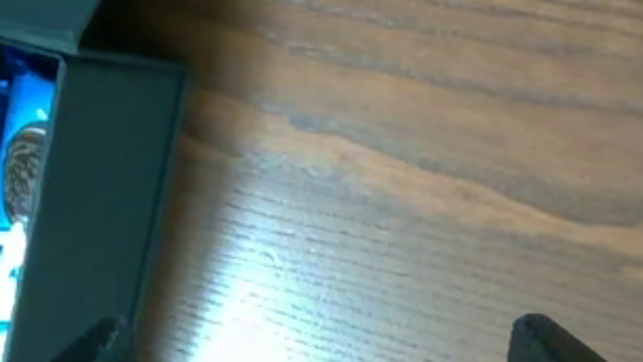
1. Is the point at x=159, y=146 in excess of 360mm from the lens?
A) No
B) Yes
A
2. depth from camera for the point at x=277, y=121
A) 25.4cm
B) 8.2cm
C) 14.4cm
A
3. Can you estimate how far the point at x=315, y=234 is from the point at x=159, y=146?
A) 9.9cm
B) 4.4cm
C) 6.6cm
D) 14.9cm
C
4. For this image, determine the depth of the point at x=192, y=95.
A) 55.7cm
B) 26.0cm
B
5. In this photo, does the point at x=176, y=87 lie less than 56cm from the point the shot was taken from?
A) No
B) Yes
B
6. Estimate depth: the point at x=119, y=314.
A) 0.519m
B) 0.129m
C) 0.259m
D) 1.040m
C
